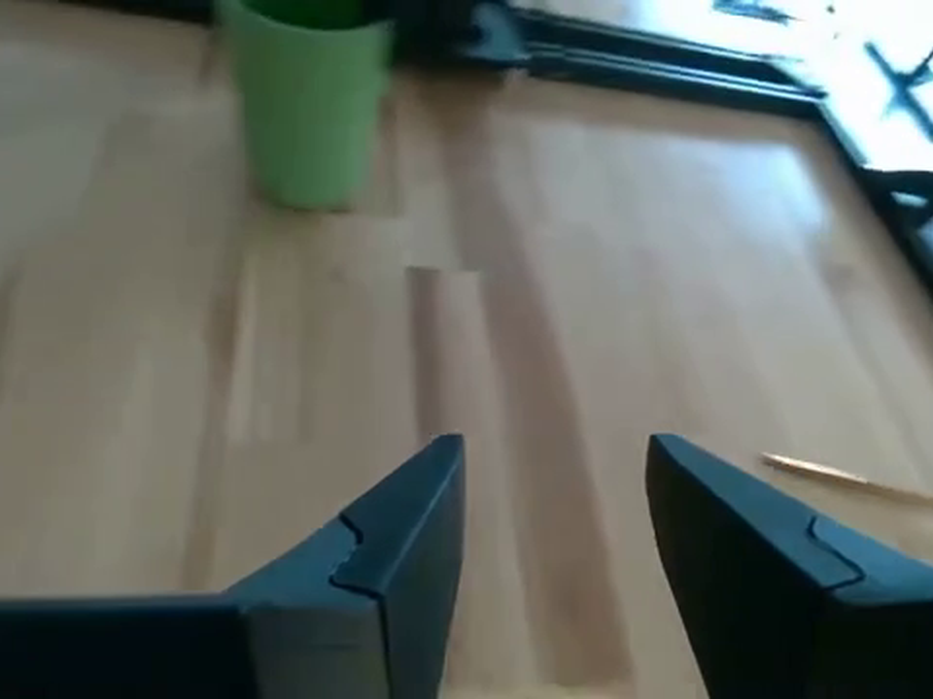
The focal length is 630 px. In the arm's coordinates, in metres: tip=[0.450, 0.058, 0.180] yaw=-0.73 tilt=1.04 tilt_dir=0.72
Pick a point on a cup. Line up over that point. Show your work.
Cup: at (317, 98)
Where the gripper would land: (438, 678)
Offset right in the picture: about -0.089 m
Offset up in the picture: about 0.243 m
Picture right, in the arm's axes = (cos(yaw), sin(yaw)) = (cos(-0.73), sin(-0.73)) = (0.745, -0.667)
Picture up, in the arm's axes = (-sin(yaw), cos(yaw)) = (0.667, 0.745)
Move = offset right * picture right + offset up * picture up = -0.089 * (0.745, -0.667) + 0.243 * (0.667, 0.745) = (0.096, 0.240) m
Goal = tip + move = (0.450, 0.058) + (0.096, 0.240) = (0.546, 0.298) m
Distance to move = sqrt(0.096^2 + 0.240^2) = 0.258 m
Already lined up (within 0.02 m)? 0.258 >= 0.02, so no
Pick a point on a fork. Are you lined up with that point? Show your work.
Fork: at (823, 470)
Where the gripper would land: (438, 678)
Offset right in the picture: about 0.217 m
Offset up in the picture: about 0.118 m
Picture right, in the arm's axes = (cos(yaw), sin(yaw)) = (cos(-0.73), sin(-0.73)) = (0.745, -0.667)
Picture up, in the arm's axes = (-sin(yaw), cos(yaw)) = (0.667, 0.745)
Move = offset right * picture right + offset up * picture up = 0.217 * (0.745, -0.667) + 0.118 * (0.667, 0.745) = (0.240, -0.057) m
Goal = tip + move = (0.450, 0.058) + (0.240, -0.057) = (0.690, 0.001) m
Distance to move = sqrt(0.240^2 + (-0.057)^2) = 0.247 m
Lined up (within 0.02 m)? 0.247 >= 0.02, so no
